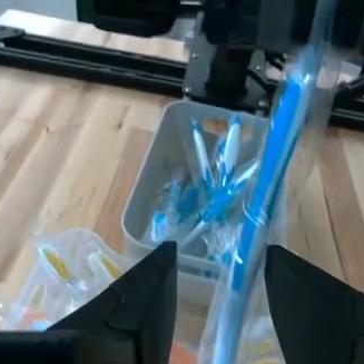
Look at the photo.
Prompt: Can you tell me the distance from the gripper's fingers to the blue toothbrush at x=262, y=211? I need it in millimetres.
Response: 21 mm.

